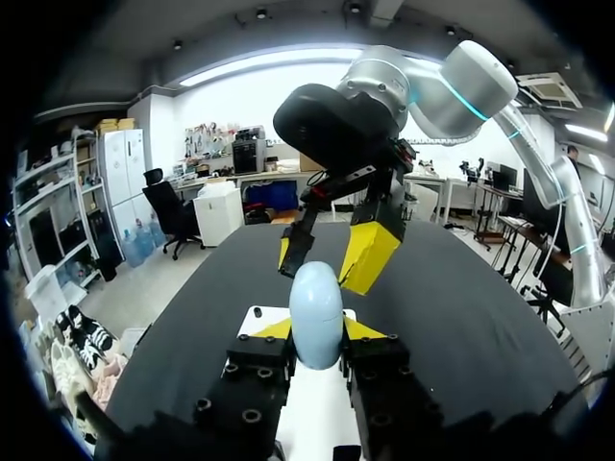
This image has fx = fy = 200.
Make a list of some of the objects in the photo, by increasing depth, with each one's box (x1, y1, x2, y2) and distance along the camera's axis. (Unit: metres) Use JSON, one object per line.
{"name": "black office chair", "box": [142, 169, 205, 260], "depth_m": 1.909}
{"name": "white cabinet", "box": [193, 189, 244, 247], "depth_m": 1.986}
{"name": "plastic water bottle", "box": [150, 213, 166, 247], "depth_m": 2.227}
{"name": "cardboard box", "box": [300, 153, 324, 172], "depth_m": 2.278}
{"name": "cardboard box", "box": [271, 209, 299, 224], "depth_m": 2.533}

